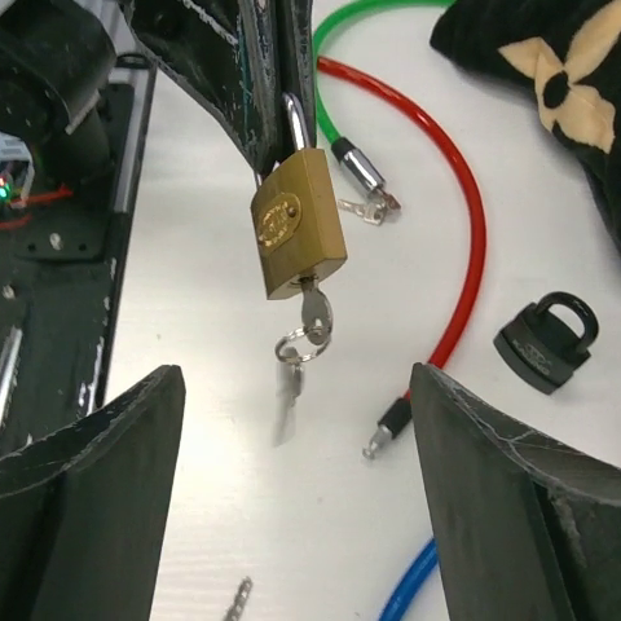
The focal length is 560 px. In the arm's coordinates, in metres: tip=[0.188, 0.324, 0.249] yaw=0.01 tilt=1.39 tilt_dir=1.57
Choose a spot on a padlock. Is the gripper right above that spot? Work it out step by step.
Padlock: pixel (296, 219)
Going straight down, the gripper lands at: (288, 518)
Gap right in the picture ≈ -0.001 m
Gap up in the picture ≈ 0.035 m
Picture right, in the arm's axes = (cos(yaw), sin(yaw)) = (cos(0.01), sin(0.01)) = (1.000, 0.010)
Picture up, in the arm's axes = (-sin(yaw), cos(yaw)) = (-0.010, 1.000)
Move = gap right · picture right + gap up · picture up = -0.001 · (1.000, 0.010) + 0.035 · (-0.010, 1.000) = (-0.001, 0.035) m
Goal = tip + move = (0.188, 0.324) + (-0.001, 0.035) = (0.187, 0.359) m
Length of the move = √((-0.001)² + 0.035²) = 0.035 m
Lined up (within 0.02 m)? 0.035 ≥ 0.02, so no
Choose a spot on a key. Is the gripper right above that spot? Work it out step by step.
Key: pixel (289, 387)
Going straight down, the gripper lands at: (288, 518)
Gap right in the picture ≈ 0.000 m
Gap up in the picture ≈ 0.089 m
Picture right, in the arm's axes = (cos(yaw), sin(yaw)) = (cos(0.01), sin(0.01)) = (1.000, 0.010)
Picture up, in the arm's axes = (-sin(yaw), cos(yaw)) = (-0.010, 1.000)
Move = gap right · picture right + gap up · picture up = 0.000 · (1.000, 0.010) + 0.089 · (-0.010, 1.000) = (-0.001, 0.089) m
Goal = tip + move = (0.188, 0.324) + (-0.001, 0.089) = (0.187, 0.413) m
Length of the move = √((-0.001)² + 0.089²) = 0.089 m
Lined up (within 0.02 m)? 0.089 ≥ 0.02, so no
